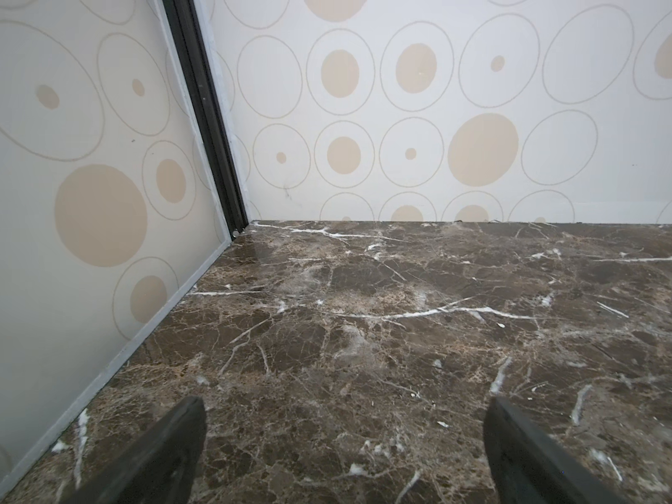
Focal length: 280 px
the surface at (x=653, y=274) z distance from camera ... 32 centimetres
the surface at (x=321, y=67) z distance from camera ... 42 centimetres
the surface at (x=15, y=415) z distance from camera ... 24 centimetres
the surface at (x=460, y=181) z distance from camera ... 47 centimetres
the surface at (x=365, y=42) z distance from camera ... 40 centimetres
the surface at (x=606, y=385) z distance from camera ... 22 centimetres
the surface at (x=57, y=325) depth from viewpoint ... 27 centimetres
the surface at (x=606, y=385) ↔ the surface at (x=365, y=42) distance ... 45 centimetres
